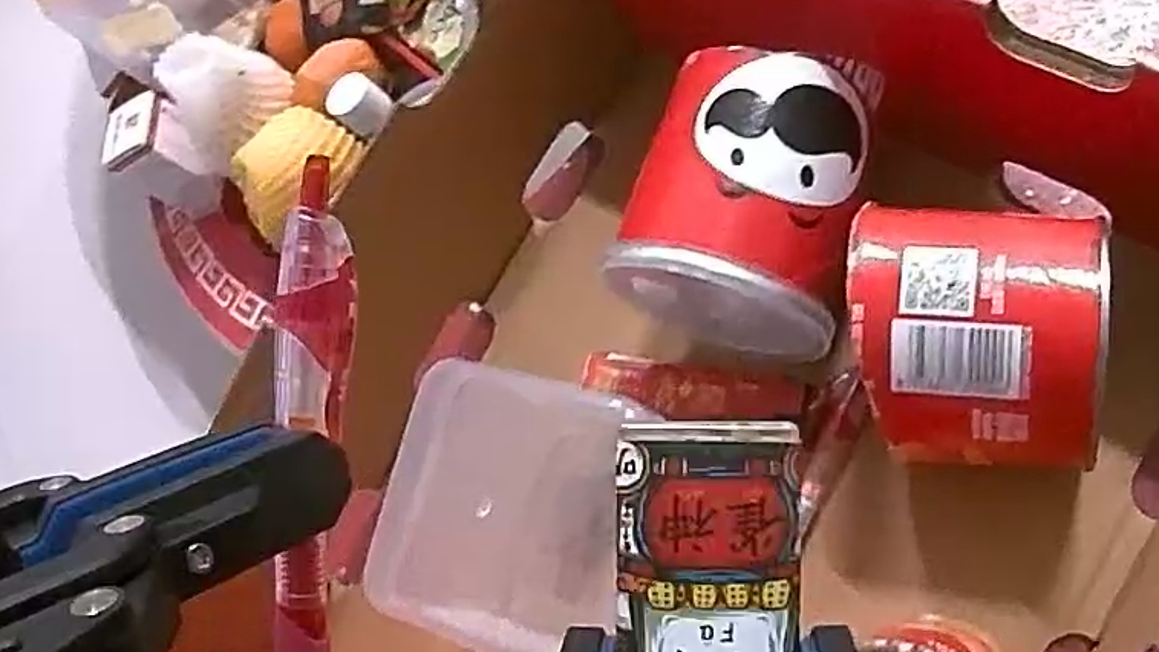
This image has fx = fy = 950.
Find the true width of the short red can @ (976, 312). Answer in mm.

around 62 mm

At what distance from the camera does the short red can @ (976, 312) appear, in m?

around 0.219 m

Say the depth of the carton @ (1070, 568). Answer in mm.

around 259 mm

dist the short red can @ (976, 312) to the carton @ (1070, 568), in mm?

around 90 mm

